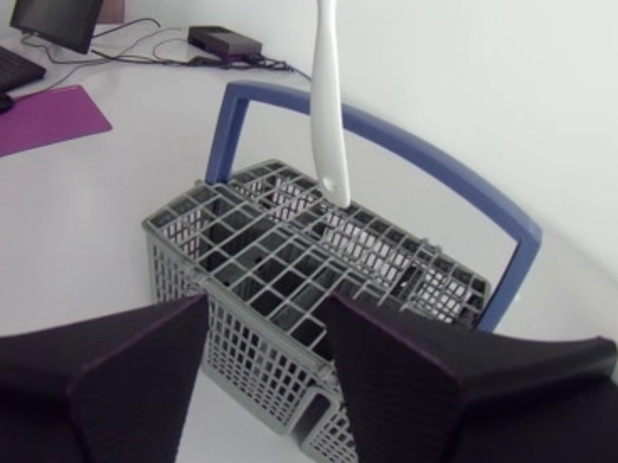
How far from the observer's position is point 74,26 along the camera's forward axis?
65.5 cm

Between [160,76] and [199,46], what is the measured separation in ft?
1.02

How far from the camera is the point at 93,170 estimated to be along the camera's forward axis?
1.506 ft

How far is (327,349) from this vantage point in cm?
20.6

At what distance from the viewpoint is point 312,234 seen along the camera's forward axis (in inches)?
10.90

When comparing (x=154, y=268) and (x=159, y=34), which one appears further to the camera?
(x=159, y=34)

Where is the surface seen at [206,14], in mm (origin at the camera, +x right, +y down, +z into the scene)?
(-366, -798, 1210)

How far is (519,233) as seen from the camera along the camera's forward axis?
168 mm

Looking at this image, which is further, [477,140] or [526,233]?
[477,140]

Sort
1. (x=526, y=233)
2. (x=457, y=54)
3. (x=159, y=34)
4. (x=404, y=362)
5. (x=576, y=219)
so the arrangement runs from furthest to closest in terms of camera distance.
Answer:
(x=159, y=34)
(x=457, y=54)
(x=576, y=219)
(x=526, y=233)
(x=404, y=362)

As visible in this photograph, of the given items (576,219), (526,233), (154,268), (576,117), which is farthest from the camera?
(576,219)

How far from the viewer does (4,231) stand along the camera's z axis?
0.33m

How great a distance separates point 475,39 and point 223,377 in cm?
71.7

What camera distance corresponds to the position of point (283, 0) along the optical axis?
0.94m

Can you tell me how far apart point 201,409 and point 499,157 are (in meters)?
0.68

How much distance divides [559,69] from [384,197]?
1.352 feet

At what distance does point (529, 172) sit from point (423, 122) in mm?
258

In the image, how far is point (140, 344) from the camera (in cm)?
7.2

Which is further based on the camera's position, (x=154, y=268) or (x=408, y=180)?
(x=408, y=180)

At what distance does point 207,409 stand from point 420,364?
248 mm

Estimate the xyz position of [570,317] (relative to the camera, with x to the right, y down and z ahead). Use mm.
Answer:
(377, 129, 448)

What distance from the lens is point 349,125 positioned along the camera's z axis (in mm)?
199

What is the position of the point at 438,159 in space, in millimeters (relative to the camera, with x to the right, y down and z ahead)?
(66, -35, 184)
